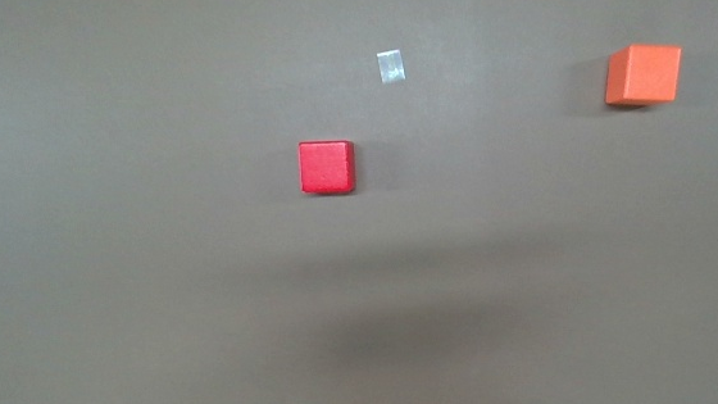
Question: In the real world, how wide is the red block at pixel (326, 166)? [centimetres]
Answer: 5.4 cm.

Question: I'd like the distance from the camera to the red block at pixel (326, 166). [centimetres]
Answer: 48.8 cm.

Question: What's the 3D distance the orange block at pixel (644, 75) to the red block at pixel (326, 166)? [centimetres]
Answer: 31.6 cm.

